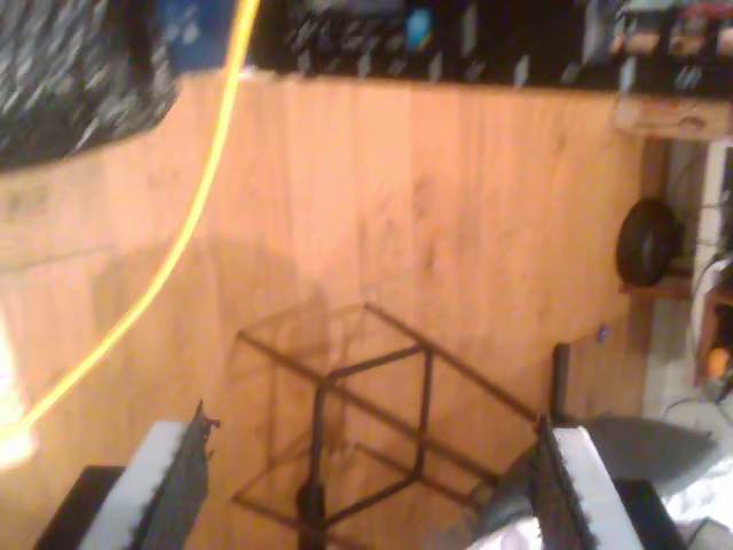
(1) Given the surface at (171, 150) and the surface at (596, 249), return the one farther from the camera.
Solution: The surface at (596, 249), it's more distant.
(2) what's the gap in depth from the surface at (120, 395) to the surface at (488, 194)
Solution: by 0.499 m
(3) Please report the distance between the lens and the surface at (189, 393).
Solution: About 0.918 m from the camera.
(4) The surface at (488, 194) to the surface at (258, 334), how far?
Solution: approx 0.557 m
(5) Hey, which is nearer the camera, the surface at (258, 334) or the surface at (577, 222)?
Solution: It's the surface at (258, 334).
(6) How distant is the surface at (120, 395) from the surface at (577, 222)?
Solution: About 1.144 m apart.
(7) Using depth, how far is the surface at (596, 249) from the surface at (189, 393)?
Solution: Roughly 1.167 m in a straight line.
